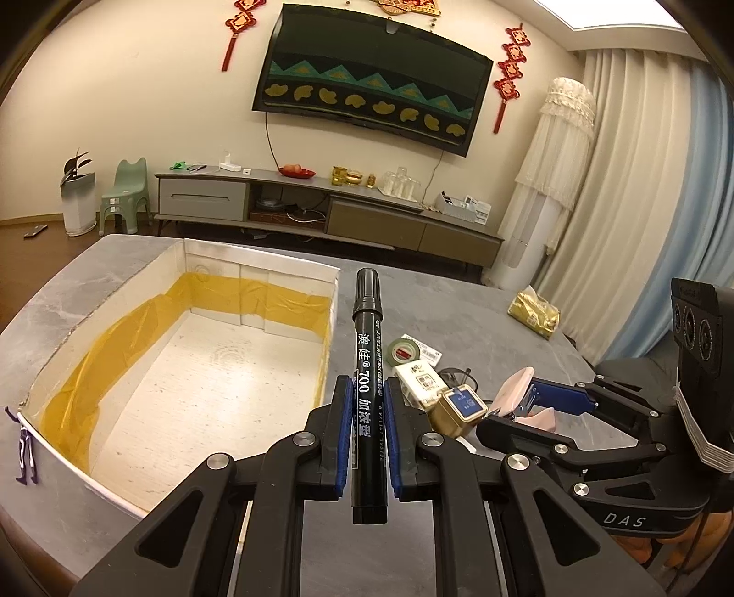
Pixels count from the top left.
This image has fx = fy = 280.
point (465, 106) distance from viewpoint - 140.2 centimetres.
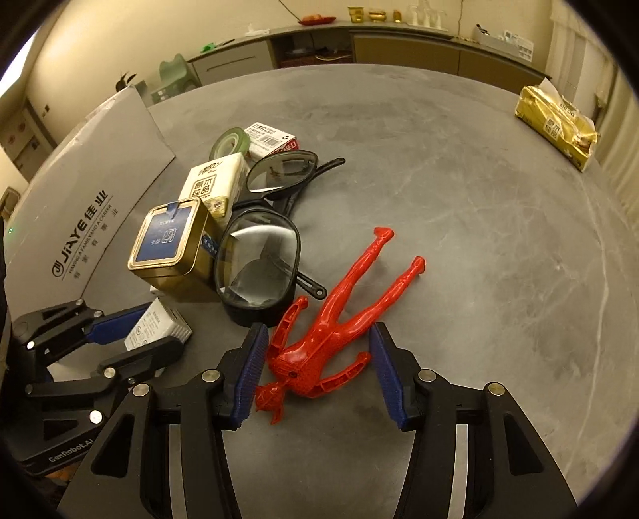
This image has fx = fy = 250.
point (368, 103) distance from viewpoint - 24.9 centimetres.
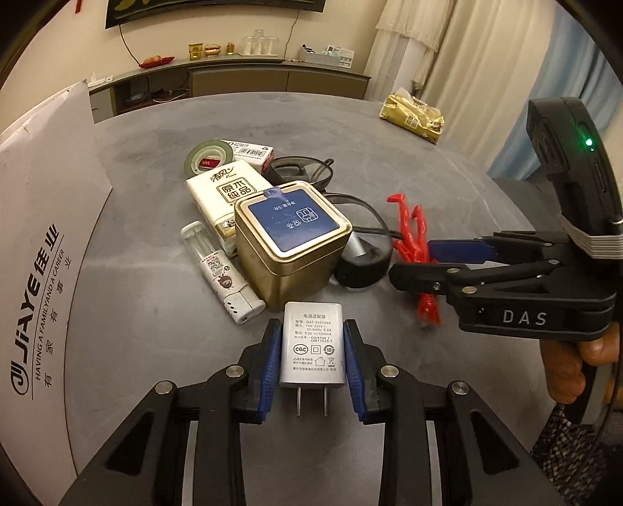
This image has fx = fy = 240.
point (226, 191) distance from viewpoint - 15.4 centimetres.
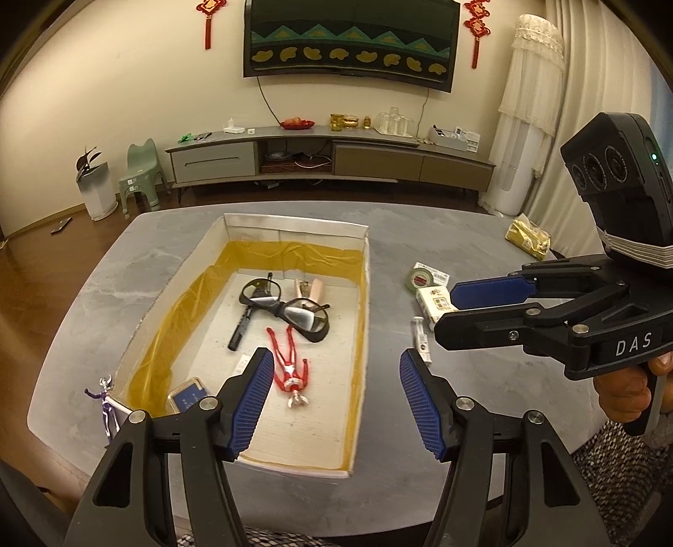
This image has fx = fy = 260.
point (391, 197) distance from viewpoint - 166.8 centimetres.
